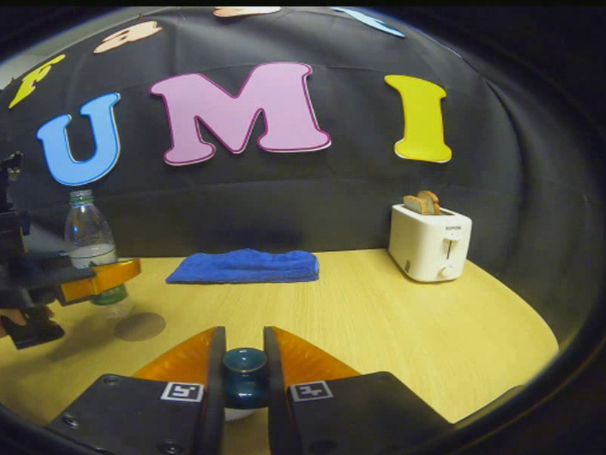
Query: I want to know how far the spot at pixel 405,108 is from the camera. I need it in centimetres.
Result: Looks like 50.8 centimetres.
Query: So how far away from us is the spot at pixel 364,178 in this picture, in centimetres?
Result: It's 58.3 centimetres away.
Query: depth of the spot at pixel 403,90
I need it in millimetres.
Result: Around 487 millimetres.
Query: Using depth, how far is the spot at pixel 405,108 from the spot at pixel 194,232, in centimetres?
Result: Somewhere around 67.6 centimetres.
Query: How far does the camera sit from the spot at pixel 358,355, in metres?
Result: Roughly 0.290 metres from the viewpoint.
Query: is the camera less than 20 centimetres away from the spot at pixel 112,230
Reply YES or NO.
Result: NO.
